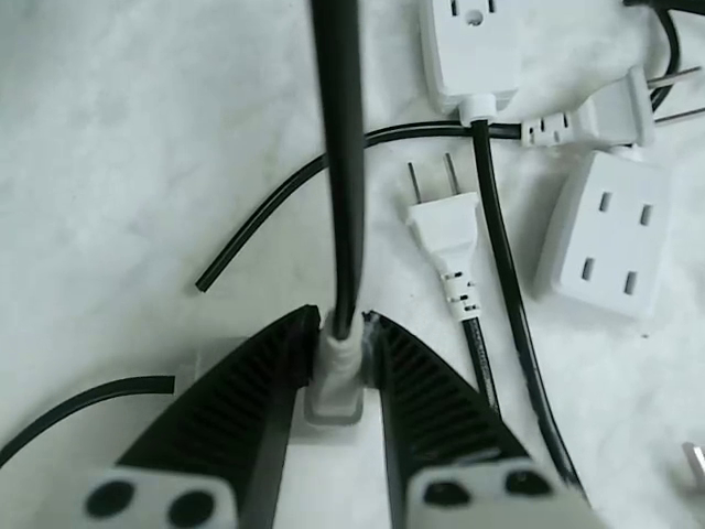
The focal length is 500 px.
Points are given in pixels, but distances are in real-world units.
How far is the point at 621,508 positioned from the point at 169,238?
0.477 ft

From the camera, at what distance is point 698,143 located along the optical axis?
0.481ft

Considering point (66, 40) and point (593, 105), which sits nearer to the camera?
point (593, 105)

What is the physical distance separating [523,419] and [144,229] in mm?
120

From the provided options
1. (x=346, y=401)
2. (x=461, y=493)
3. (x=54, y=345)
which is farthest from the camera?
(x=54, y=345)

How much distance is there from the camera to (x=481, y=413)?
95 mm

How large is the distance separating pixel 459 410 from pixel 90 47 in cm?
15.3

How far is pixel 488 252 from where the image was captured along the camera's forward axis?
0.472 ft

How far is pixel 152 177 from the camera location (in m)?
0.151

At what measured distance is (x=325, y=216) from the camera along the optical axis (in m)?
0.147

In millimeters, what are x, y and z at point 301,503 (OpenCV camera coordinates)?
(-12, 66, 136)

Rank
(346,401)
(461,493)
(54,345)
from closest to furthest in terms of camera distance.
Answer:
(461,493)
(346,401)
(54,345)

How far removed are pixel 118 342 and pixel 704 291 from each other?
0.166m

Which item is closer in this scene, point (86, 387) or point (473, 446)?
point (473, 446)

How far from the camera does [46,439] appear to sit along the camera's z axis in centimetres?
14.1

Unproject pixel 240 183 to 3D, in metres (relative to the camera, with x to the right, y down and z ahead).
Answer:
(-0.032, -0.022, 0.150)

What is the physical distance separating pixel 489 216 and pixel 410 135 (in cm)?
3.4

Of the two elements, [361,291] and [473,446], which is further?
[361,291]

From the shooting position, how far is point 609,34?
15.2 cm

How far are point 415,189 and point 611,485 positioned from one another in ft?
0.316

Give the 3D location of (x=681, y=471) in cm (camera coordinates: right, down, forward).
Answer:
(9.0, 5.7, 13.4)

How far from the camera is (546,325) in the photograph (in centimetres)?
14.1

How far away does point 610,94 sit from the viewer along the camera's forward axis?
0.450ft
